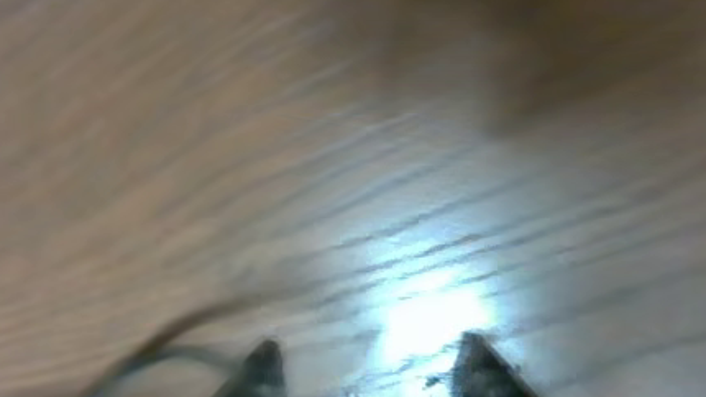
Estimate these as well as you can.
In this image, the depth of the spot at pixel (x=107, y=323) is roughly 18.2 centimeters.
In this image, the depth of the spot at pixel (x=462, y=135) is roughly 12.7 centimeters.
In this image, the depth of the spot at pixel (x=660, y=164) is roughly 11.8 centimeters.
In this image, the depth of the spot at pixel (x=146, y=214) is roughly 16.0 centimeters.
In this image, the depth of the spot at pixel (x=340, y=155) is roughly 13.7 centimeters.
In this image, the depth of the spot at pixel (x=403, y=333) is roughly 15.3 centimeters.
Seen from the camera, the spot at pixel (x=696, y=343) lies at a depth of 13.2 centimeters.
